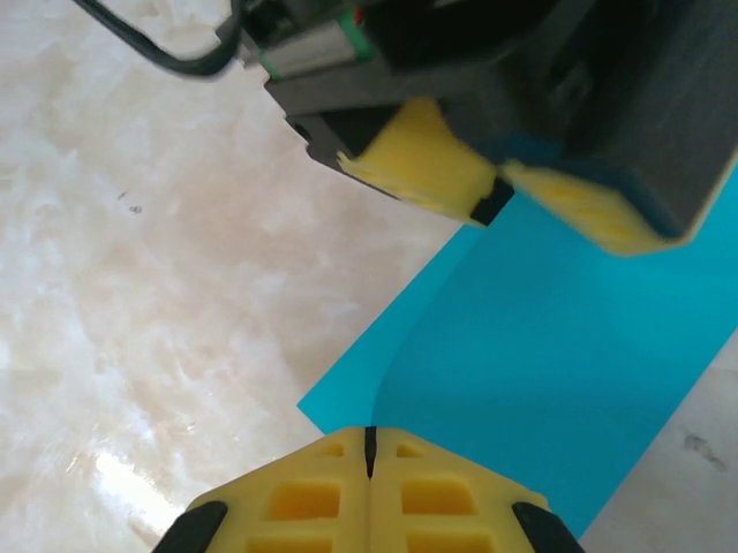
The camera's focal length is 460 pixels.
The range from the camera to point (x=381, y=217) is 7.2 in.
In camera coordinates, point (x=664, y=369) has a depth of 5.8 in.
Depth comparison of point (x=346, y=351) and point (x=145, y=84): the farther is point (x=145, y=84).
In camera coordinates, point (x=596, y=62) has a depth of 2.5 in.
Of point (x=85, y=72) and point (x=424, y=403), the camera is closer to point (x=424, y=403).
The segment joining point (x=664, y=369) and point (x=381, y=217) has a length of 4.5 in.
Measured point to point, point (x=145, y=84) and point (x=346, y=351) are 6.3 in apart.
